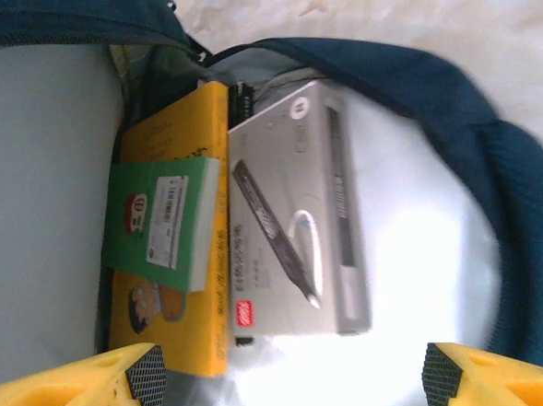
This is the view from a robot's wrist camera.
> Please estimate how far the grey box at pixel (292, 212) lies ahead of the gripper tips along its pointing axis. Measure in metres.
Something like 0.134 metres.
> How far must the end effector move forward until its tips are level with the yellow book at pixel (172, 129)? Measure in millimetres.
Still 233 millimetres.
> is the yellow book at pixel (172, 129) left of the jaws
Yes
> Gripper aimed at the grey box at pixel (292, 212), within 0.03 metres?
Yes
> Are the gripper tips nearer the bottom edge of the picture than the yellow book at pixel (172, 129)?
Yes.
